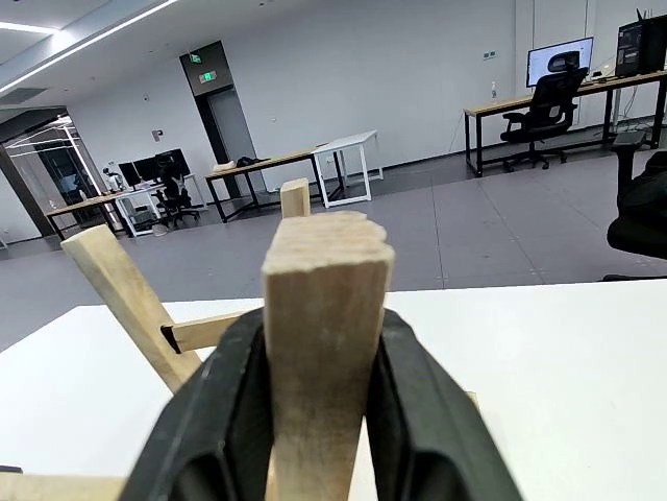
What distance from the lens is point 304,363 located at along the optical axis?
0.069 meters

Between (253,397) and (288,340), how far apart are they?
0.013m

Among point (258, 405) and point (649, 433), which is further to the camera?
point (649, 433)

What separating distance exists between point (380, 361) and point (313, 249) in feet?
0.094

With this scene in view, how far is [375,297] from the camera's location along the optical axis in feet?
0.207

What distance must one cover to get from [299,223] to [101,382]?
20.76 inches

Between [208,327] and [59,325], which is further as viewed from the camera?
[59,325]

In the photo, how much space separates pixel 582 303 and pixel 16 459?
2.286 ft

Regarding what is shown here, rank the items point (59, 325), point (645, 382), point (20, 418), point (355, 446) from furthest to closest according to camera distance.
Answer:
point (59, 325)
point (20, 418)
point (645, 382)
point (355, 446)

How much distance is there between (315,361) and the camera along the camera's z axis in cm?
6.9

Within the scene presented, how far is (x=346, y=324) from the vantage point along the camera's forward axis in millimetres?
65

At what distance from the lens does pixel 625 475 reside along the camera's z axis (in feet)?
0.710

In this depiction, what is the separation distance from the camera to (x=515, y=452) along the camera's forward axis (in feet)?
0.811

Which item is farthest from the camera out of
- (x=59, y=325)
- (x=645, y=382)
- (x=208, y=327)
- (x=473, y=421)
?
(x=59, y=325)

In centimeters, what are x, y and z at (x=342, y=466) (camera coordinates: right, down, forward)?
(0.3, 5.2, 8.5)

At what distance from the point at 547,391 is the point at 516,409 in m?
0.037

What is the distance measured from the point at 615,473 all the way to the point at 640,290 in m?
0.238

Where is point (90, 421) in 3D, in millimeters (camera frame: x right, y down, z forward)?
(-301, 183, 395)

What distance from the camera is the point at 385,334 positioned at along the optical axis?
0.073 m

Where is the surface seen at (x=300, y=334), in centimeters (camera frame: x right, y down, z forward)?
(-0.6, 1.2, 6.6)

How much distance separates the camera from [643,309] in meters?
0.334

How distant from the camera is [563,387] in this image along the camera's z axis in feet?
0.934

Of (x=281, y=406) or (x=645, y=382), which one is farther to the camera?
(x=645, y=382)
